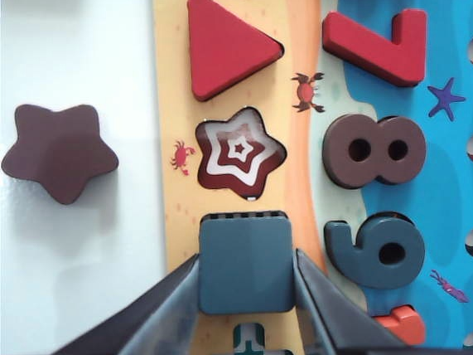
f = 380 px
the star-shaped striped cut-out depth value (inches):
6
